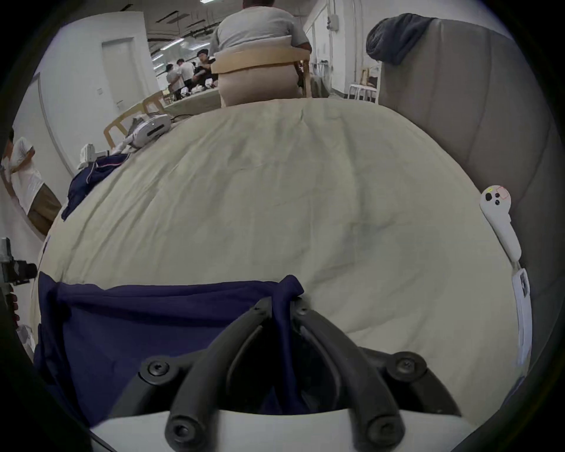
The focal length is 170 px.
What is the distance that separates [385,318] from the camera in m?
0.091

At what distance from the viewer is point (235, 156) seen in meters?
0.235

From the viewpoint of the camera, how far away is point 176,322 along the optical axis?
0.099 meters

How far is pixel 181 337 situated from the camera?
0.092 meters

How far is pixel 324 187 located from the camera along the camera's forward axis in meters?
0.175

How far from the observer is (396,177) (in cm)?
17.8

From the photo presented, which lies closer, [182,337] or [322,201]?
[182,337]

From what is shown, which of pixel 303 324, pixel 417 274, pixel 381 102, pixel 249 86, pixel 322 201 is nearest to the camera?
pixel 303 324

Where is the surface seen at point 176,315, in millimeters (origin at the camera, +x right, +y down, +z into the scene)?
(-82, 68, 100)

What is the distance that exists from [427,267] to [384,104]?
0.651 meters

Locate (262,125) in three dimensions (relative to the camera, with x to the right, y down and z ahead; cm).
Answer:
(-4.2, -21.4, 31.3)

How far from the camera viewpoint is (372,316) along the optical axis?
94 mm

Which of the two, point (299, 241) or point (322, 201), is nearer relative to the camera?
point (299, 241)

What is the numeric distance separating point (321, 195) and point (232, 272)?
0.368 feet

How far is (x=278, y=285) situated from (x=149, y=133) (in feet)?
2.183

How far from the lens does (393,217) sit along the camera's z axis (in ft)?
0.466

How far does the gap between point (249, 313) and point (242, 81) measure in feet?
3.023

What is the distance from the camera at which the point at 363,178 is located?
18.0 cm

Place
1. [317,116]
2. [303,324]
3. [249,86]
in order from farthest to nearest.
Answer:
[249,86], [317,116], [303,324]

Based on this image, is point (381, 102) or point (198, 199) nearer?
point (198, 199)

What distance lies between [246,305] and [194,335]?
0.048m

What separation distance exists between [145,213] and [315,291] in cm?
23.3

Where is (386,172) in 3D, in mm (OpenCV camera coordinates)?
(137, -71, 186)
